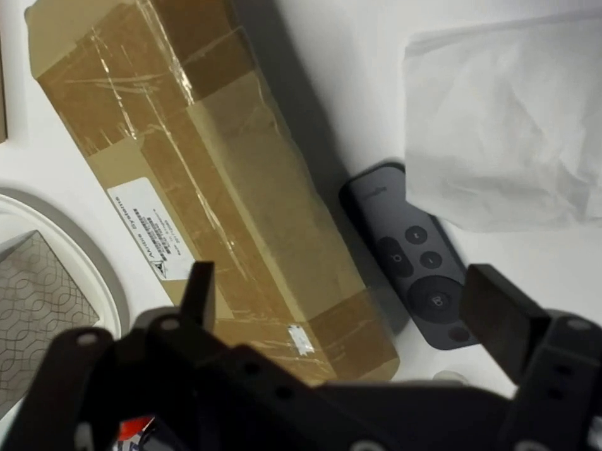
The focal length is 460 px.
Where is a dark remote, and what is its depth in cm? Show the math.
Position in the image: (429, 275)
Edges: (387, 277), (448, 239)
Size in pixels = sqrt((448 - 387)^2 + (277 - 239)^2) = 72 px
Physical size ≈ 4.8 cm
Distance = focal length * physical size / size in pixels = 460 * 4.8 / 72 = 30.7 cm
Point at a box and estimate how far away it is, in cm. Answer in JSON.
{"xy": [246, 198], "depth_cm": 24.6}
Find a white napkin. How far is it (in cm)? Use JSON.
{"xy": [530, 123], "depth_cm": 24.0}
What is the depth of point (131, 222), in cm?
32.2
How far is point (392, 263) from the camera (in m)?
0.31
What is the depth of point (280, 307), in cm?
27.7
